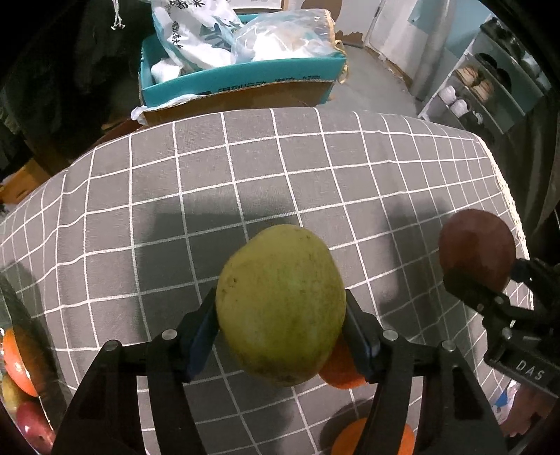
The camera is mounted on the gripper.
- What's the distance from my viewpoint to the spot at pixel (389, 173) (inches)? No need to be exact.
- Estimated at 7 inches.
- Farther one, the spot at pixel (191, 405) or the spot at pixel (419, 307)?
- That's the spot at pixel (419, 307).
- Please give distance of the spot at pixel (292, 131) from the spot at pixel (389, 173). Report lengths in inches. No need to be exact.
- Straight line: 4 inches.
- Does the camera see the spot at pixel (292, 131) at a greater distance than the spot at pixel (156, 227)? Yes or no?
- Yes.
